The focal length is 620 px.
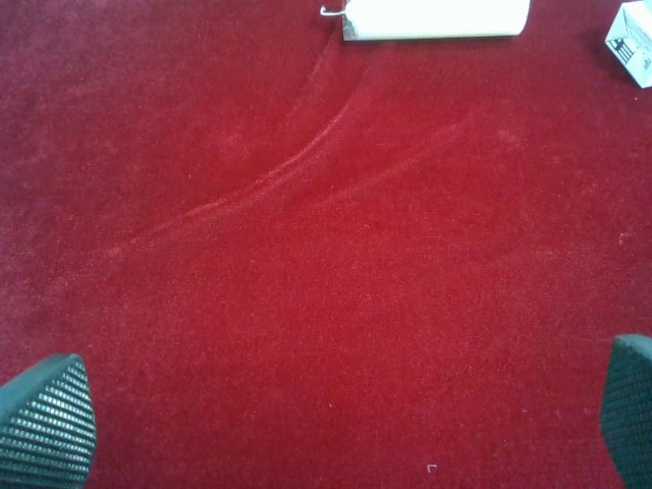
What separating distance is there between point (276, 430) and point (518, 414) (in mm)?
141

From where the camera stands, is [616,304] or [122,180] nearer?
[616,304]

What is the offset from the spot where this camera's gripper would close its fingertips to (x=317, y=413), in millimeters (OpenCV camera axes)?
(-10, 69, 242)

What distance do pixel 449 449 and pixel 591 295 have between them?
0.485ft

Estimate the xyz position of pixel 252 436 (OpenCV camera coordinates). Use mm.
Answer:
(-43, 108, 353)

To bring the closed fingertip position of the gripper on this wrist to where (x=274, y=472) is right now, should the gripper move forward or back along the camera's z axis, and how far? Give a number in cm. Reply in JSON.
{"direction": "forward", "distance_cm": 22.3}

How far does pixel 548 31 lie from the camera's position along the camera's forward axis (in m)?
0.574

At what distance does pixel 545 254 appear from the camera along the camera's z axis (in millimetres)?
433

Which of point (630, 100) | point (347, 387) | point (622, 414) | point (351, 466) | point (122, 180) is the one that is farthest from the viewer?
point (630, 100)

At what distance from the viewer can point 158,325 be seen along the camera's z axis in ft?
1.278

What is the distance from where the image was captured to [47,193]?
44.5 centimetres

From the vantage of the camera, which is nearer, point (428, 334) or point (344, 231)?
point (428, 334)

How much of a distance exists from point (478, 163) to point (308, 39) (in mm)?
194

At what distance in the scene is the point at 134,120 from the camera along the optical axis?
488 millimetres

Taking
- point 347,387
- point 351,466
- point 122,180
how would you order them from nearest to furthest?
point 351,466 < point 347,387 < point 122,180

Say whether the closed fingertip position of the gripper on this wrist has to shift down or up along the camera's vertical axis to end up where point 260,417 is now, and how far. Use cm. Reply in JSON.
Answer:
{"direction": "down", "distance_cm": 7.1}

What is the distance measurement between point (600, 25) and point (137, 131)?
428mm

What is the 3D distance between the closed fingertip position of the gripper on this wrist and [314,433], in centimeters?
24.9

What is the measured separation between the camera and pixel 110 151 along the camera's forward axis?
1.539ft

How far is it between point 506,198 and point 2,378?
353 millimetres

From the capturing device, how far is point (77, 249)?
0.419 metres

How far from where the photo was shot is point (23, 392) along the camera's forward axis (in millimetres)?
99

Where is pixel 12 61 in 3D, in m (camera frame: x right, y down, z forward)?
(-0.262, -0.153, 0.521)

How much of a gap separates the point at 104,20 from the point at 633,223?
46.7 cm

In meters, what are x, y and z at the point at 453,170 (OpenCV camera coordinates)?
(0.095, -0.057, 0.473)

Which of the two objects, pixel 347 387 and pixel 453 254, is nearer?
pixel 347 387

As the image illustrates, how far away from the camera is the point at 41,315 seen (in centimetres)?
39.1
